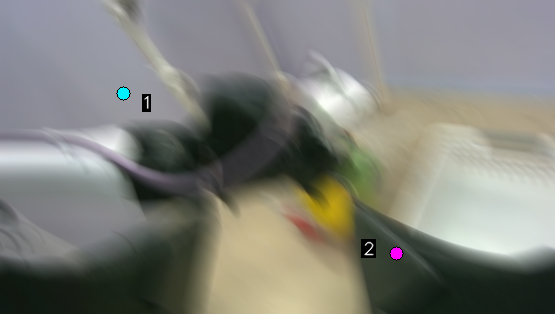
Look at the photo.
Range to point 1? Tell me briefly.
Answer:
Around 0.664 meters.
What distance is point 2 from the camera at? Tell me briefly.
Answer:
Depth: 0.086 meters.
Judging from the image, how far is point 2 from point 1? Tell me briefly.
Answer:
Around 0.733 meters, point to point.
